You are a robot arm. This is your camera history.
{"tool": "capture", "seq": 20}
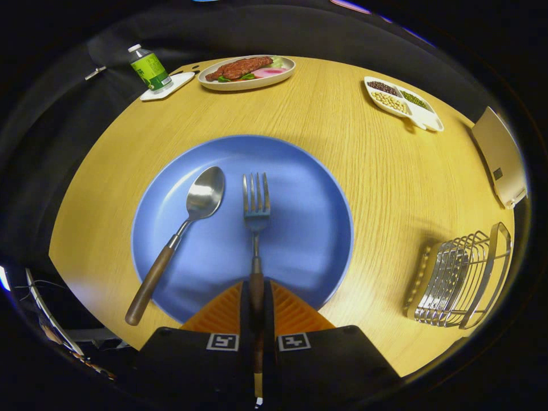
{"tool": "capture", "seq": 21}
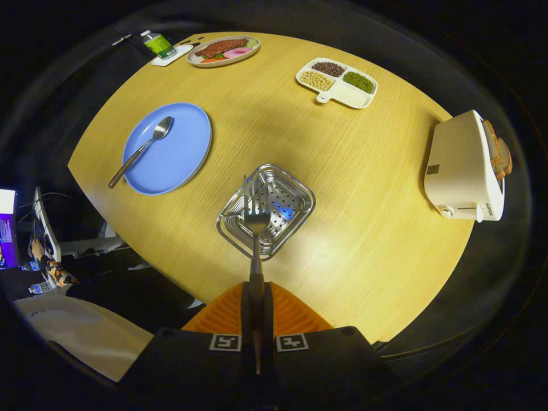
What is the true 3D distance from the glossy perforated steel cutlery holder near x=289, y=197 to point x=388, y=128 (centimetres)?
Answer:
26.3 centimeters
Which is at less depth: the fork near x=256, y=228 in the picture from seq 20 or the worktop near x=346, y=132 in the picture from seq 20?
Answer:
the fork
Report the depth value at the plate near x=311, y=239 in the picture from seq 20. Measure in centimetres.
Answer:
15.5 centimeters
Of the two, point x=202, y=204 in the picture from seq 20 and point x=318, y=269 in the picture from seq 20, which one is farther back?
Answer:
point x=202, y=204 in the picture from seq 20
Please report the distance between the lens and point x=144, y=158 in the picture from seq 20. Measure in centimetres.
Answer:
22.6 centimeters
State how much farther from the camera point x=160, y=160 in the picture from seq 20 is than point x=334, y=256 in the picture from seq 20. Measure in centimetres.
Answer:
7.8 centimeters
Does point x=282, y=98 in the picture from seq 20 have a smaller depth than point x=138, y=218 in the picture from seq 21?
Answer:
yes
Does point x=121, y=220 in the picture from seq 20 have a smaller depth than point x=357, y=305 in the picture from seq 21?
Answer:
yes
